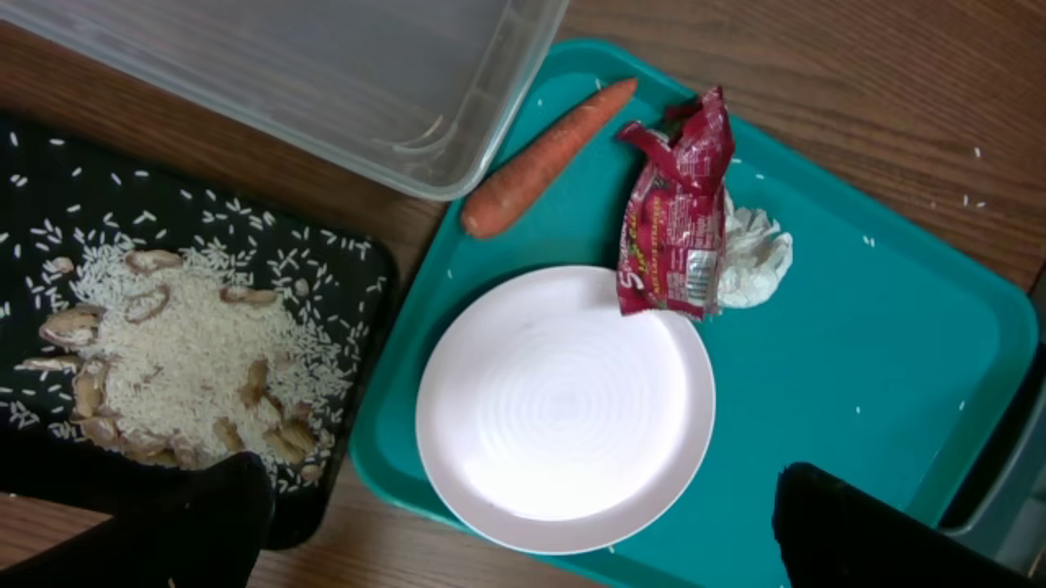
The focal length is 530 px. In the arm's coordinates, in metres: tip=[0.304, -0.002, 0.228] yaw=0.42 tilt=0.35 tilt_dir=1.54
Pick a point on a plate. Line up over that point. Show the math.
Plate: pixel (567, 394)
Going straight down, the gripper lands at: (463, 295)
Offset right in the image ≈ 0.065 m
Offset up in the image ≈ -0.064 m
Image right, in the arm's axes = (cos(yaw), sin(yaw)) = (cos(0.42), sin(0.42)) = (0.913, 0.408)
Image up, in the arm's axes = (-sin(yaw), cos(yaw)) = (-0.408, 0.913)
Move = offset right * image right + offset up * image up = 0.065 * (0.913, 0.408) + (-0.064) * (-0.408, 0.913) = (0.085, -0.032) m
Target = tip + move = (0.304, -0.002) + (0.085, -0.032) = (0.389, -0.034) m
Distance to move = sqrt(0.085^2 + (-0.032)^2) = 0.091 m
Lined up to begin with (within 0.02 m)? 0.091 >= 0.02, so no
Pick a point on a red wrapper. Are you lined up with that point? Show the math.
Red wrapper: pixel (674, 234)
Going straight down, the gripper lands at: (463, 295)
Offset right in the image ≈ 0.119 m
Offset up in the image ≈ 0.038 m
Image right, in the arm's axes = (cos(yaw), sin(yaw)) = (cos(0.42), sin(0.42)) = (0.913, 0.408)
Image up, in the arm's axes = (-sin(yaw), cos(yaw)) = (-0.408, 0.913)
Move = offset right * image right + offset up * image up = 0.119 * (0.913, 0.408) + 0.038 * (-0.408, 0.913) = (0.093, 0.083) m
Target = tip + move = (0.304, -0.002) + (0.093, 0.083) = (0.397, 0.081) m
Distance to move = sqrt(0.093^2 + 0.083^2) = 0.125 m
Lined up (within 0.02 m)? 0.125 >= 0.02, so no
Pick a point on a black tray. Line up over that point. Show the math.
Black tray: pixel (59, 471)
Going straight down, the gripper lands at: (463, 295)
Offset right in the image ≈ -0.228 m
Offset up in the image ≈ -0.095 m
Image right, in the arm's axes = (cos(yaw), sin(yaw)) = (cos(0.42), sin(0.42)) = (0.913, 0.408)
Image up, in the arm's axes = (-sin(yaw), cos(yaw)) = (-0.408, 0.913)
Move = offset right * image right + offset up * image up = -0.228 * (0.913, 0.408) + (-0.095) * (-0.408, 0.913) = (-0.169, -0.180) m
Target = tip + move = (0.304, -0.002) + (-0.169, -0.180) = (0.135, -0.182) m
Distance to move = sqrt((-0.169)^2 + (-0.180)^2) = 0.247 m
Lined up to begin with (within 0.02 m)? 0.247 >= 0.02, so no
